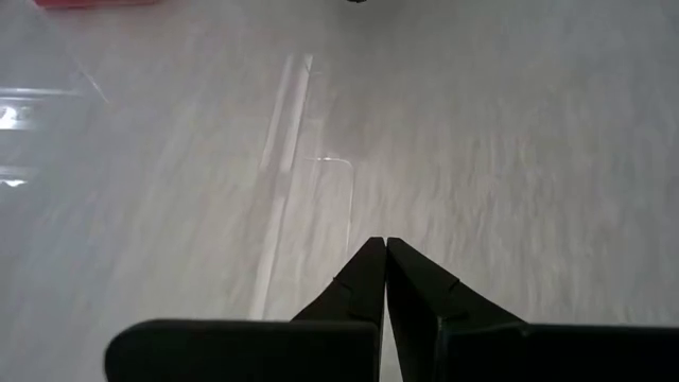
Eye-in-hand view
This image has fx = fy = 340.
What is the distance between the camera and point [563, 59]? 29.7 centimeters.
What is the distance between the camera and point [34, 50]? 33.9 centimeters.
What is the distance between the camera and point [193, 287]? 21.4 centimeters.
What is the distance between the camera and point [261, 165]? 25.7 centimeters.
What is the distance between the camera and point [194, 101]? 29.4 centimeters.
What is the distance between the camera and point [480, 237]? 22.1 centimeters.
